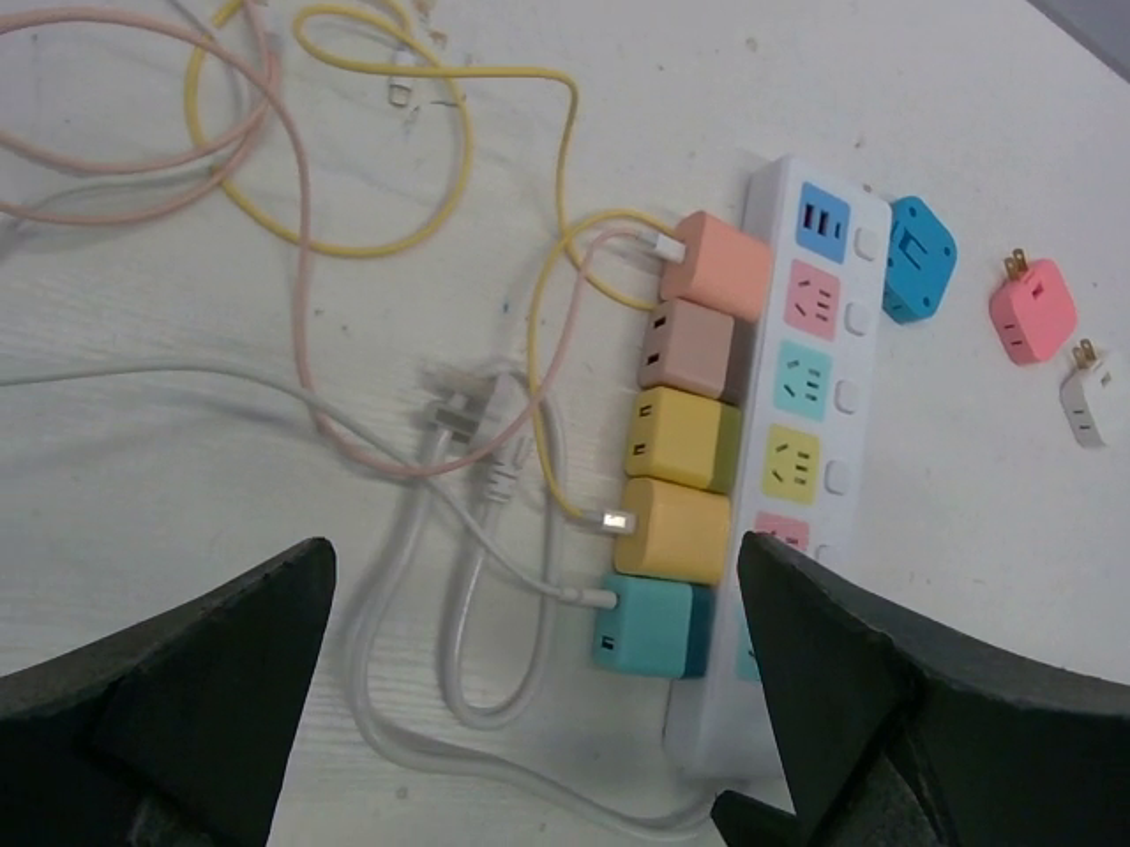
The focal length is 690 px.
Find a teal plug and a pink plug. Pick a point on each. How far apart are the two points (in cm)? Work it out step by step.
Teal plug: pixel (657, 630), depth: about 28.9 cm
Pink plug: pixel (1033, 316), depth: about 45.0 cm
Difference across the image: about 31.2 cm
Depth difference = 45.0 - 28.9 = 16.1 cm
Total distance = sqrt(difference across the image^2 + depth difference^2) = sqrt(31.2^2 + 16.1^2) = 35.1 cm
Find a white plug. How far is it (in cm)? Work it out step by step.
Location: (1097, 392)
Edges: (1095, 352), (1095, 447)
Span in the image = 447 - 352 = 95 px
Physical span: about 6.9 cm
Distance from the camera = focal length * physical span / span in the image = 690 * 6.9 / 95 = 50.1 cm
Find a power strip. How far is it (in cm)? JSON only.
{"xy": [825, 228], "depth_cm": 34.5}
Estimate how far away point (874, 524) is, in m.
0.391
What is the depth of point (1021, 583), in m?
0.450
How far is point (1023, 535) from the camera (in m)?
0.454
